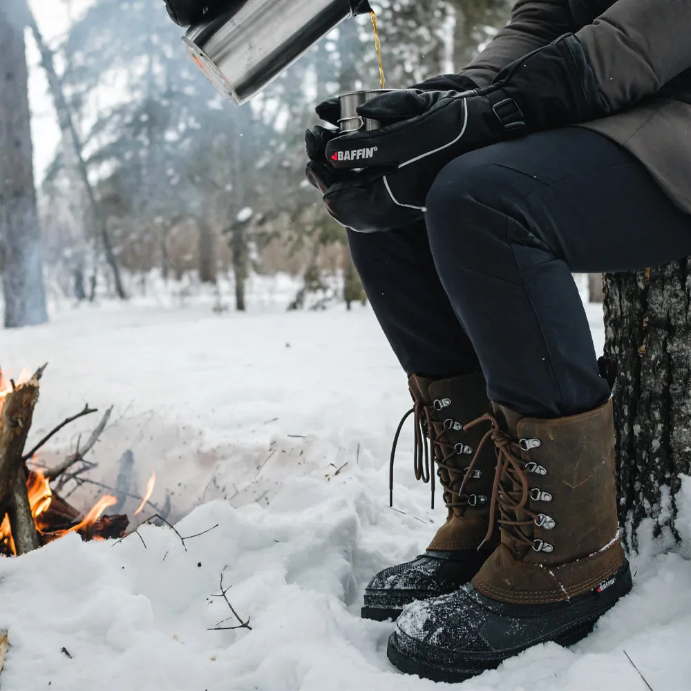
1. How far from the black rubber boot sole at [502, 615] is the metal cup at [352, 110] (cm)?
61.8
2. I'd like the distance from the camera to the metal cup. In cm, please.
113.2
3. How far is the brown leather boot at [531, 553] away from the black glove at [402, 152] (cm)?
49.1
